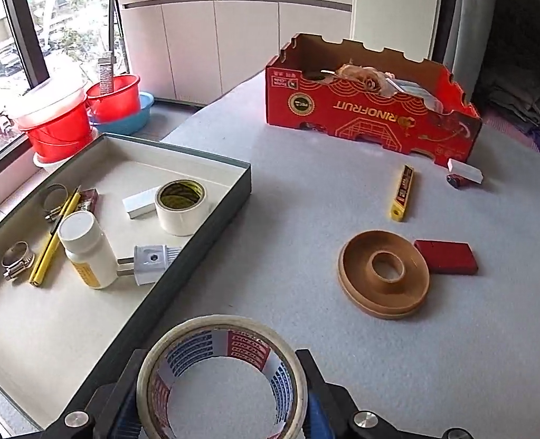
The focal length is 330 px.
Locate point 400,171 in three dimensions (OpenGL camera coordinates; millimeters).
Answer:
(166, 65, -389)

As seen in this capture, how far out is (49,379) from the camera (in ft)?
0.591

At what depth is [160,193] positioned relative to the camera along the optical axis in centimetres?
28.3

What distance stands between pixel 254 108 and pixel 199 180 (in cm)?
20.0

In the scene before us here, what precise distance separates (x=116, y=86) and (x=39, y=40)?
49.4cm

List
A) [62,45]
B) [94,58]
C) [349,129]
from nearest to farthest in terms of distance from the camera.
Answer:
[349,129], [62,45], [94,58]

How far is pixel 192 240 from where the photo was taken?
0.808 feet

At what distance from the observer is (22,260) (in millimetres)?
242

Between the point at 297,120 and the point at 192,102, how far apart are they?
4.224ft

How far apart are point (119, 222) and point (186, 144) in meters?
0.156

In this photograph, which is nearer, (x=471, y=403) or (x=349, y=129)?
(x=471, y=403)

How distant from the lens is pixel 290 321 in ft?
0.778

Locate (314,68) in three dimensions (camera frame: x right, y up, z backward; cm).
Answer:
(9.4, 29.5, -58.5)

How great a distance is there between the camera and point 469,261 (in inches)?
10.91

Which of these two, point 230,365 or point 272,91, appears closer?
point 230,365

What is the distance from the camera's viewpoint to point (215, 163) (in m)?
0.328

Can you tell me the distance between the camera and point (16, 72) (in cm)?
107.5
